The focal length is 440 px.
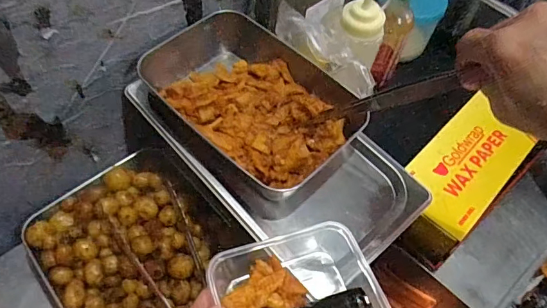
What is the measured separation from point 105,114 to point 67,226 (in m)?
0.14

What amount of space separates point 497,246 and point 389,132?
0.700 feet

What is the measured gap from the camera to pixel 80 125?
491 millimetres

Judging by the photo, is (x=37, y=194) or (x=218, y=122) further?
(x=37, y=194)

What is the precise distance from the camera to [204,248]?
504 millimetres

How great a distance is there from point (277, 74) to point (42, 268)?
1.119 feet

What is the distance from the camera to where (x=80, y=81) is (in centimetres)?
44.9

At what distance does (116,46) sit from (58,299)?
0.28m

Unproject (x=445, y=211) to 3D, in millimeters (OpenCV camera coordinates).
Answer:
(189, 63, 483)

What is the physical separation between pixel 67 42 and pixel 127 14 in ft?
0.22

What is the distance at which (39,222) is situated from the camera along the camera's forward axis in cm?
50.5

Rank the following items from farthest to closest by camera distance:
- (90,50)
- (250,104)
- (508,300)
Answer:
1. (508,300)
2. (250,104)
3. (90,50)

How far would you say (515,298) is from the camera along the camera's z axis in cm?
53.1

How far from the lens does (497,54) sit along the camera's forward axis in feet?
0.81

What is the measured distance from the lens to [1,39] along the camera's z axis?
36.4 cm

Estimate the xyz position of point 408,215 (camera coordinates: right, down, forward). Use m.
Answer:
(0.136, 0.061, 0.444)

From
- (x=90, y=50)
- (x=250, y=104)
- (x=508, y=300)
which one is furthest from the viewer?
(x=508, y=300)

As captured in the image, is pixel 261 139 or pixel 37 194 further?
pixel 37 194

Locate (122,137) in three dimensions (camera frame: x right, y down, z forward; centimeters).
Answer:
(-19.1, -2.0, 55.2)

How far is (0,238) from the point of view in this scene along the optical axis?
51.2 cm

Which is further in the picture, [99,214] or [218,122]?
[99,214]

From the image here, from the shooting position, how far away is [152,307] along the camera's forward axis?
0.46m

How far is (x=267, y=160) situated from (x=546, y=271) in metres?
0.38
